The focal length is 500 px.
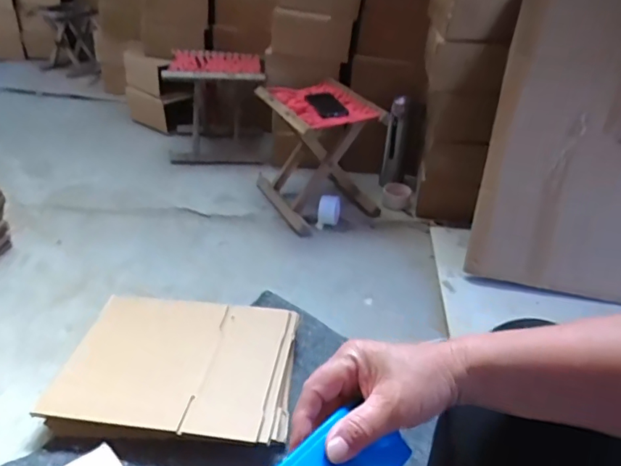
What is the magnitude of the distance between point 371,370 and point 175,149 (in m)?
1.529

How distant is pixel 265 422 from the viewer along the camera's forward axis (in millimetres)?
784

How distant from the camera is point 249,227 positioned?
1.368 meters

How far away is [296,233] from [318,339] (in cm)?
39.3

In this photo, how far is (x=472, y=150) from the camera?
132.5 centimetres

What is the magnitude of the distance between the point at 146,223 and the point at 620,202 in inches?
47.06

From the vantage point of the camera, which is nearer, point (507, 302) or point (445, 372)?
point (445, 372)

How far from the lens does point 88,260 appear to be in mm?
1222

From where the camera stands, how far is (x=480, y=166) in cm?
132.5

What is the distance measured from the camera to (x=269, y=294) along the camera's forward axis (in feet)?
3.631

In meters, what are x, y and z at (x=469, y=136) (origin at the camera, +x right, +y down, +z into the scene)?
(0.418, -0.254, 1.313)

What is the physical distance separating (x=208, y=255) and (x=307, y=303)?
1.010ft

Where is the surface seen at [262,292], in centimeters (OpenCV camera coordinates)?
(-10.6, 13.3, 110.9)

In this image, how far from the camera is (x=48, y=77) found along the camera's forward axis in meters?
2.398

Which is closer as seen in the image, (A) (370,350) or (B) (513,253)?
(A) (370,350)

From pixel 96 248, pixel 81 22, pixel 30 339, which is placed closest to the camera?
pixel 30 339

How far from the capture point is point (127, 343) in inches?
36.13

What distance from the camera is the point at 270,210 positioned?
143.4 centimetres

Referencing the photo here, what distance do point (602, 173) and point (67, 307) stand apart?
1.245 m

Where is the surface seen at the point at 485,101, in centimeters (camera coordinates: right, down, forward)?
(43.1, -32.2, 122.5)

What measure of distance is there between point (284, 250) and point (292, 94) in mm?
468

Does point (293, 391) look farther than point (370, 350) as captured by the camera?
Yes

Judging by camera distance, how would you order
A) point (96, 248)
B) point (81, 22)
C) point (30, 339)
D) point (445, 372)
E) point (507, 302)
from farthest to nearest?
point (81, 22), point (96, 248), point (507, 302), point (30, 339), point (445, 372)
